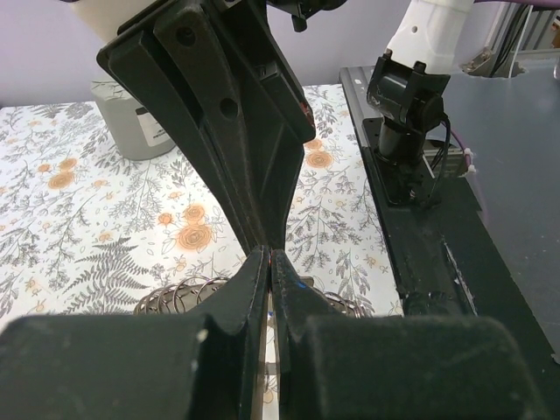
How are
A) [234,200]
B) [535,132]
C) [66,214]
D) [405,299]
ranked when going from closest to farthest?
[234,200], [405,299], [66,214], [535,132]

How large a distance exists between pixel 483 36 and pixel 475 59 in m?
0.040

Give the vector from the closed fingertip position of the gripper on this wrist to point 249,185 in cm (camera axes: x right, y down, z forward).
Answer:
(-1.0, -3.1, 1.2)

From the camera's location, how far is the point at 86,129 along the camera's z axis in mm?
631

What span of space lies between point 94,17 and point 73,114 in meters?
0.624

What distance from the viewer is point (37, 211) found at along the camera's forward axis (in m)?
0.491

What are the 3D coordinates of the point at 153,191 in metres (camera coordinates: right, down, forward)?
(-0.175, -0.032, 0.502)

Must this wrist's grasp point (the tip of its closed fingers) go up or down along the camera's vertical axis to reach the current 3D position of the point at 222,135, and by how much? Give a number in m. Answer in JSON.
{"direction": "up", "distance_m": 0.053}

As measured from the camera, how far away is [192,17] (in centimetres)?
13.2

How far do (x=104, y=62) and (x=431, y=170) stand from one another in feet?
1.463

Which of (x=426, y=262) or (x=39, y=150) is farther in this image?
(x=39, y=150)

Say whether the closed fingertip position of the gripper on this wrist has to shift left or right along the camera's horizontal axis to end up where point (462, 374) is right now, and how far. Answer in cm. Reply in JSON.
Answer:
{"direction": "right", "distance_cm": 1.8}

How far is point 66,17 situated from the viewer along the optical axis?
0.622m

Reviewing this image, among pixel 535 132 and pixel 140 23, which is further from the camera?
pixel 535 132

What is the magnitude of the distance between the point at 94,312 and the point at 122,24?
12.80 inches

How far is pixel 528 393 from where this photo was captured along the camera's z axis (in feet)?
0.095

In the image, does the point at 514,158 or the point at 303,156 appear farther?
the point at 514,158

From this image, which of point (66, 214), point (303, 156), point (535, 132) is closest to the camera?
point (303, 156)

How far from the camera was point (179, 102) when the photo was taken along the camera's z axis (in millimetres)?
154

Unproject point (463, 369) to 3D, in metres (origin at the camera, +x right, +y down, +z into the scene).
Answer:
(0.017, 0.014, 0.030)

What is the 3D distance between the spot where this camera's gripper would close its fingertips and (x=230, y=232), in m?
0.294

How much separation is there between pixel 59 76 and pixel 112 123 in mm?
316

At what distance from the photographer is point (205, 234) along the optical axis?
1.441 ft

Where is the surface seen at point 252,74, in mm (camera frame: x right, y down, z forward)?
(-10, -65, 160)

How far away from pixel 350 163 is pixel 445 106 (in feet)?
0.772

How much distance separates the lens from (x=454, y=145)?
52.1 centimetres

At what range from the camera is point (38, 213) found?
48.8cm
